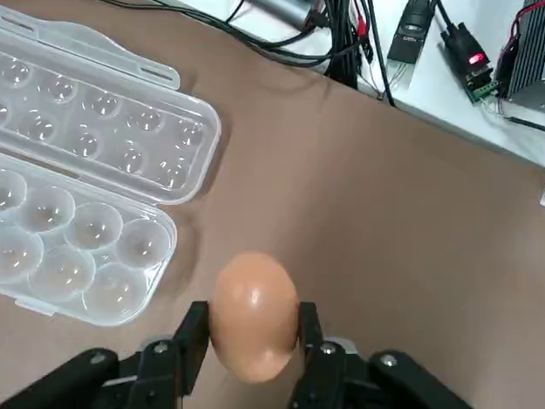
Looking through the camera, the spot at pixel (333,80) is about 15 inches away.
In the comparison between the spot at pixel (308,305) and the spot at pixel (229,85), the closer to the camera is the spot at pixel (308,305).
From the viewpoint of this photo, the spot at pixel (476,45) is 15 inches away.
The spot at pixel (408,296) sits 14 inches from the camera.
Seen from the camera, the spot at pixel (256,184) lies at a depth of 14 inches.
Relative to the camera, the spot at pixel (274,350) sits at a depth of 6 inches.
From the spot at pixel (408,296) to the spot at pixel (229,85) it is 11 inches.
